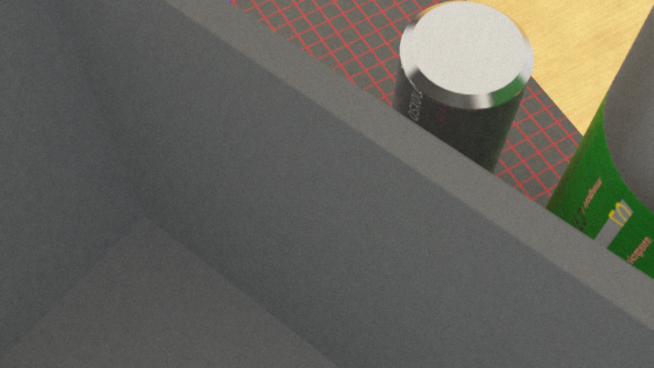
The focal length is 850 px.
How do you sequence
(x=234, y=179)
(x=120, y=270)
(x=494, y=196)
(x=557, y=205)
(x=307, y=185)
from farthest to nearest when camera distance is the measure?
(x=120, y=270) > (x=557, y=205) > (x=234, y=179) > (x=307, y=185) > (x=494, y=196)

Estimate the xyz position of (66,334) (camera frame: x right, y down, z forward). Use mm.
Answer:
(-127, 73, 413)

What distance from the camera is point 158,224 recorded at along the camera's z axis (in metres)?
0.438

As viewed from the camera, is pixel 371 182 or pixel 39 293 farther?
pixel 39 293

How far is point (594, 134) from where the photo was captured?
30.3 cm

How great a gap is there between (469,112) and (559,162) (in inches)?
6.12

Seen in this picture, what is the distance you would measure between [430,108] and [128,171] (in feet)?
0.496

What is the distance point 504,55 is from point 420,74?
34mm

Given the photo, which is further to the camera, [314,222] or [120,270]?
[120,270]

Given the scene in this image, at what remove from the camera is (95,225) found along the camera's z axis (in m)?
0.408

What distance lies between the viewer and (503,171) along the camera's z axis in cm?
46.1

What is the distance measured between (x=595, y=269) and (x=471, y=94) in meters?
0.137

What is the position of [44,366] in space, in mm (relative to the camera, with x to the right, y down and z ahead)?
(-135, 87, 406)

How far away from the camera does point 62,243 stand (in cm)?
39.1

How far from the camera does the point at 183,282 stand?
0.426 metres

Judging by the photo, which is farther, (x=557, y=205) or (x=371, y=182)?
(x=557, y=205)

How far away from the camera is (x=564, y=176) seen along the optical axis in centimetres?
34.7

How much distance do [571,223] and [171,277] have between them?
201 mm

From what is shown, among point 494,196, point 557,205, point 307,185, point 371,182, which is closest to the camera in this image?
point 494,196

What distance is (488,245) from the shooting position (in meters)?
0.213

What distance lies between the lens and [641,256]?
298 millimetres

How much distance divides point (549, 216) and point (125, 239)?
0.282 meters

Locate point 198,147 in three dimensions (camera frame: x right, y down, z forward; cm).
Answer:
(-4.6, -1.3, 30.6)
